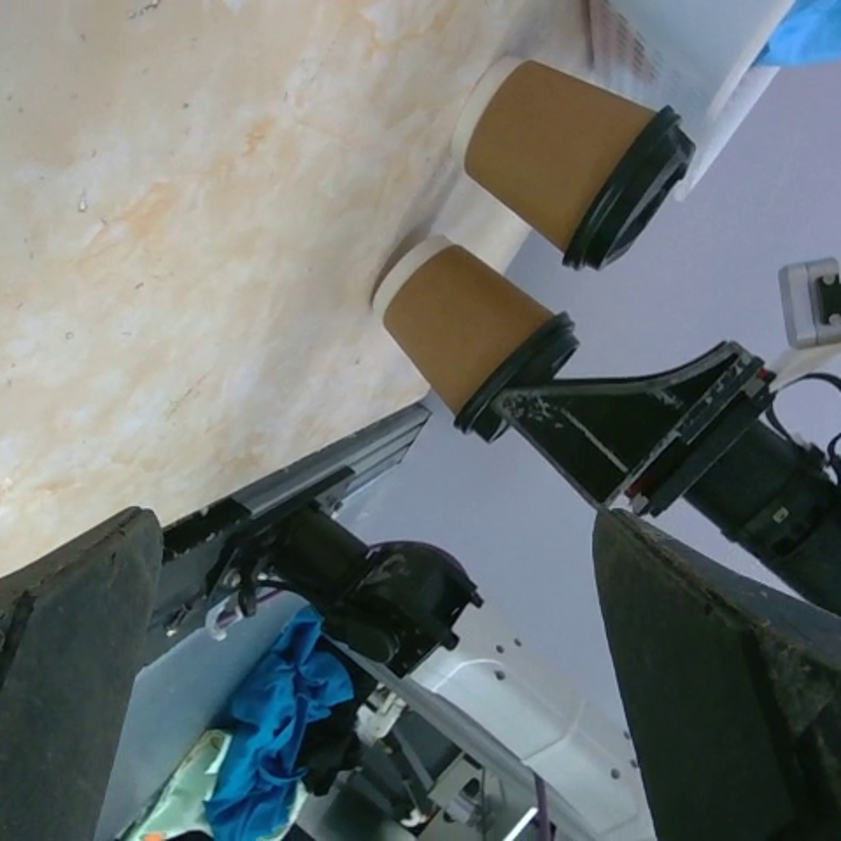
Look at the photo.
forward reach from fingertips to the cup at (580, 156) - 0.25 m.
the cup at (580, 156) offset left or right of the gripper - Right 0.10 m.
